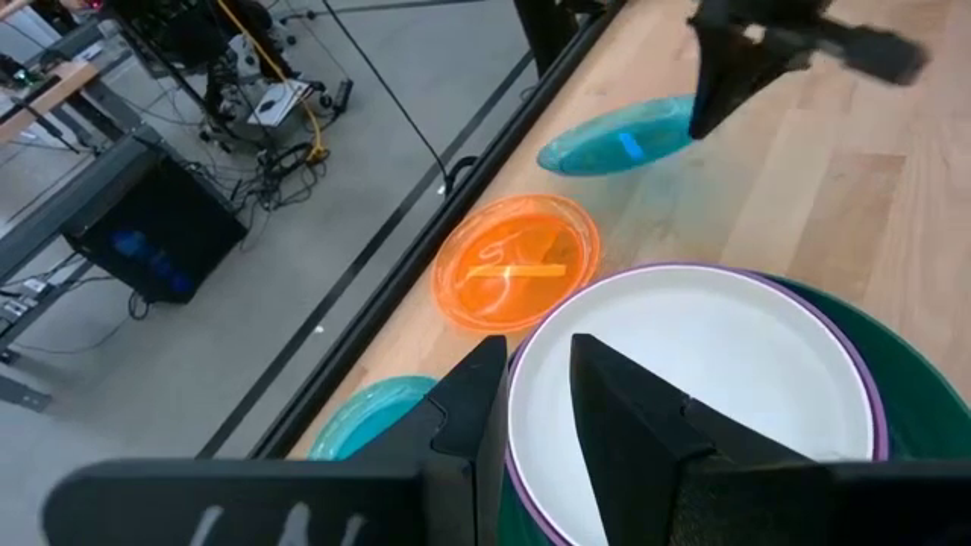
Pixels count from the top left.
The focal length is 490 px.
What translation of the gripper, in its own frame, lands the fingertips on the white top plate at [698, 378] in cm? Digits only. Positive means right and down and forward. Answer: 11.5, 10.2, 16.1
